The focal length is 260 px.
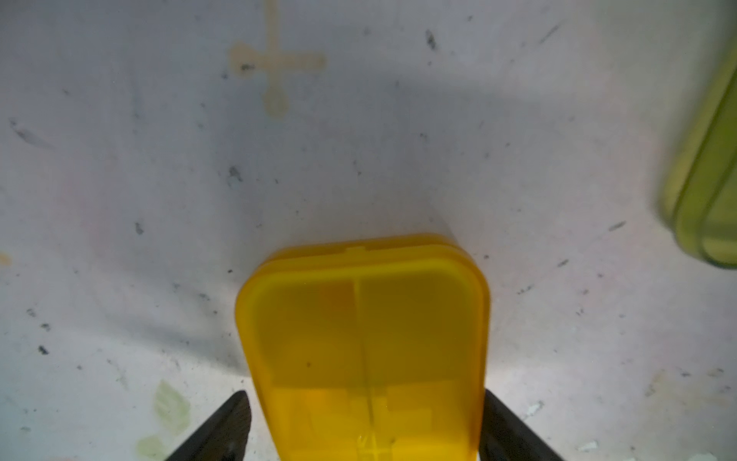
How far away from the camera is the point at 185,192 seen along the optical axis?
2.97 inches

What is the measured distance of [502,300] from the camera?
8.7 cm

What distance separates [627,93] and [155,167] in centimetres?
12.5

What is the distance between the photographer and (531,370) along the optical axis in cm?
9.8

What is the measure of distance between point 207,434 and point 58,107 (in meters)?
0.090

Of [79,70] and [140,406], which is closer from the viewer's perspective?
[79,70]

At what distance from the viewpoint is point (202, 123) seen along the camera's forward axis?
69mm

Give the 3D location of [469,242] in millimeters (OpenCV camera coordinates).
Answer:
(34, -1, 79)

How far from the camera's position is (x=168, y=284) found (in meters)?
0.087

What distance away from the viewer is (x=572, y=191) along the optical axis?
0.073 meters

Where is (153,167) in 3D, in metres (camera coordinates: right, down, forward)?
(-0.058, -0.021, 0.073)

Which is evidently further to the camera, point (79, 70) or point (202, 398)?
point (202, 398)

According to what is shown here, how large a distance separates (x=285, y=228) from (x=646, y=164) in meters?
0.102

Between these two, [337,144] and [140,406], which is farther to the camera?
[140,406]

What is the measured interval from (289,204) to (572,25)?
0.080 metres

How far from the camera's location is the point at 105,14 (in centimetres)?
6.0

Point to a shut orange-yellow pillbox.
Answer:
(363,319)

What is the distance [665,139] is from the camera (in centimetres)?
6.7
